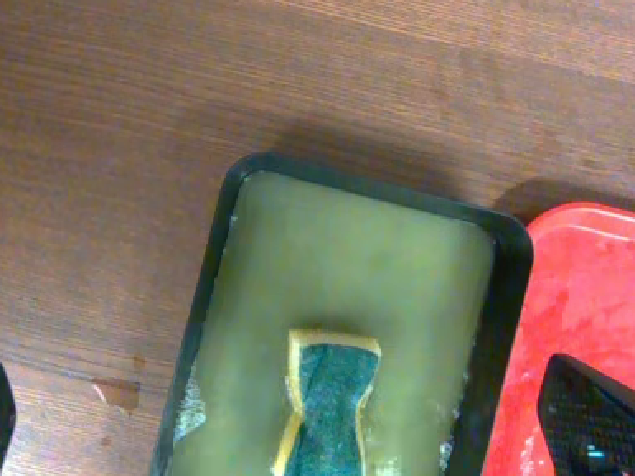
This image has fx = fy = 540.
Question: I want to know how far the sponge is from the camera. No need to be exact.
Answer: 318 millimetres.

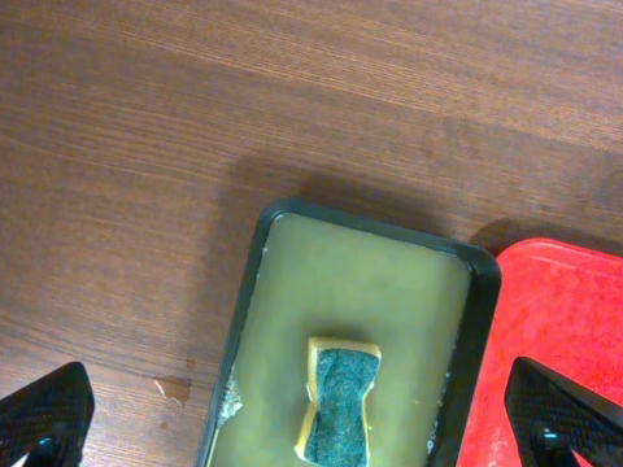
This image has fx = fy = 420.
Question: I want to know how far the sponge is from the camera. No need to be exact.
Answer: 318 millimetres.

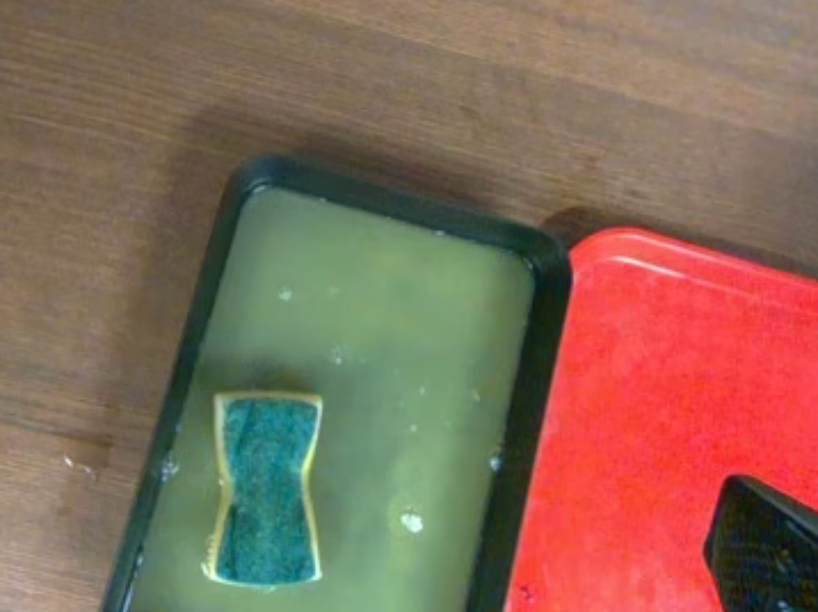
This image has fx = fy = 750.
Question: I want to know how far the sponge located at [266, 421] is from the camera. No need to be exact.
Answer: 370 millimetres.

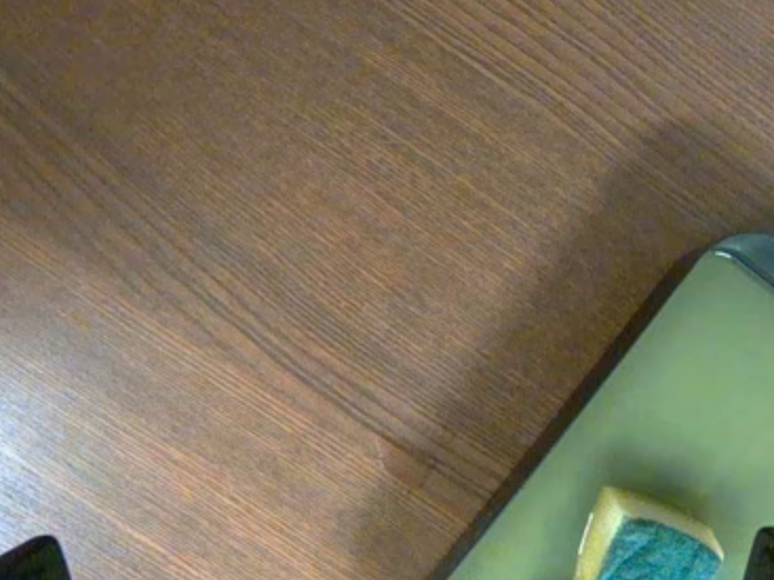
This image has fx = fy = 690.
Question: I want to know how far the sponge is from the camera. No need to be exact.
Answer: 294 millimetres.

